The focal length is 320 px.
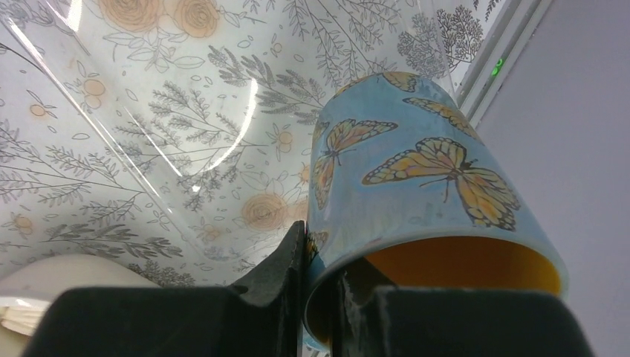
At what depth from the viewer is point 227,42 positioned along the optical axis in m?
0.221

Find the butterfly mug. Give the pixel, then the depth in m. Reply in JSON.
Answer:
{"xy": [416, 197], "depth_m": 0.093}

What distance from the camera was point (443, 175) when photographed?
0.323ft

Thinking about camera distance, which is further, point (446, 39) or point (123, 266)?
point (123, 266)

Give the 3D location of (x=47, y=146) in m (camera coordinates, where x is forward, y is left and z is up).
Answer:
(0.232, 0.198, 0.026)

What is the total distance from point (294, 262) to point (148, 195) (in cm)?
21.8

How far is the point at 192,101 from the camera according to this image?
23.5 centimetres

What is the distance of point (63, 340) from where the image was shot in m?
0.031

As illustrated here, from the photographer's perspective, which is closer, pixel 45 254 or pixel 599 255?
pixel 599 255

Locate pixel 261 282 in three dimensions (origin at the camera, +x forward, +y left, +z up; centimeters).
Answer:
(7.4, 1.3, -2.3)

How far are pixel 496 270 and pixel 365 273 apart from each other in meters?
0.071

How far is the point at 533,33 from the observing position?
293 millimetres

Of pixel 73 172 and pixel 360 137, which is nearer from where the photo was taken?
pixel 360 137

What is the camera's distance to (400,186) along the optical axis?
0.098 m

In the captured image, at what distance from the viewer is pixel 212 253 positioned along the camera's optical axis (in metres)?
0.297

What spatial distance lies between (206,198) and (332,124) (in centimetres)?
17.2

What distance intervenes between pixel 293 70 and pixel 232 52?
4.4cm

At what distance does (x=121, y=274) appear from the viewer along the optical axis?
0.266 meters
